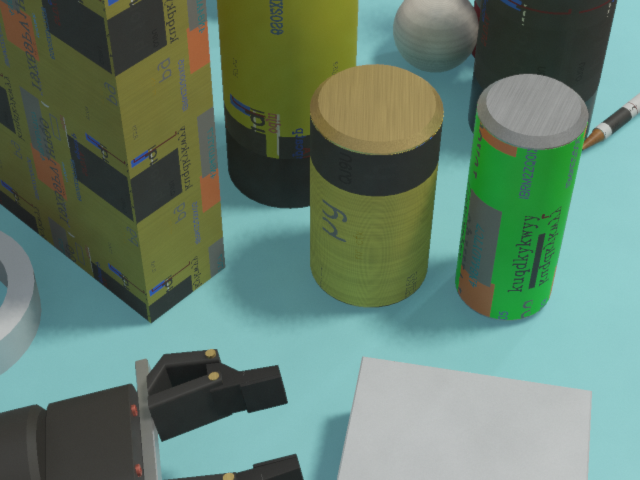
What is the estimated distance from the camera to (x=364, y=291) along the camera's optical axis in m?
0.673

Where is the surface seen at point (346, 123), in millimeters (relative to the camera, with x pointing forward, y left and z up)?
(607, -13, 56)

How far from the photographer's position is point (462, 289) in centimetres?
68.0

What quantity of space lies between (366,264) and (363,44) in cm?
23.6

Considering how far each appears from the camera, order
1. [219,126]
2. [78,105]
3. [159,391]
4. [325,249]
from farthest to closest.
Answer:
[219,126] > [325,249] > [78,105] > [159,391]

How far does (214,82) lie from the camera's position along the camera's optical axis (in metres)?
0.817

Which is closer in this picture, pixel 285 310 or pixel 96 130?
pixel 96 130

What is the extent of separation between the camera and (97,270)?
69.0cm

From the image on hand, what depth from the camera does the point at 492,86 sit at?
1.996ft

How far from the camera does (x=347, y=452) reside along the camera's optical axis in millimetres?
570

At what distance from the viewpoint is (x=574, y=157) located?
0.601 m

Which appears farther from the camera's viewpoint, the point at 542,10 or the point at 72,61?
the point at 542,10

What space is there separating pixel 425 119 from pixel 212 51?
0.268m

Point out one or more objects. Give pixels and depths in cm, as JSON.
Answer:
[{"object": "can", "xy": [518, 194], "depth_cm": 60.7}]

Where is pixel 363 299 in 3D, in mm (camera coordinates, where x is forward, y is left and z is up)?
(678, -23, -32)

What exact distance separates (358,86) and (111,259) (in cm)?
16.1

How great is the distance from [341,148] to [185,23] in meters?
0.095

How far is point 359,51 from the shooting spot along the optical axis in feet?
2.754
